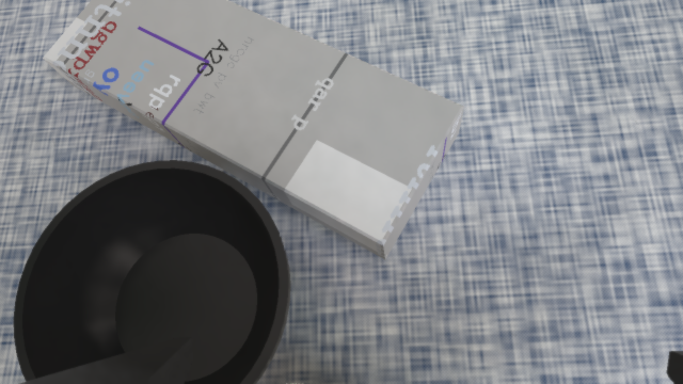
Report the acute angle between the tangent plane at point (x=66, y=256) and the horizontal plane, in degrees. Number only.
71

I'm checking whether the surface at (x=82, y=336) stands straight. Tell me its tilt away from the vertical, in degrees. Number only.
34

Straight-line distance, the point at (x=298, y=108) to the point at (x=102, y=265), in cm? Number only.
8.3

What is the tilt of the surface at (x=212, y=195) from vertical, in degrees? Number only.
24

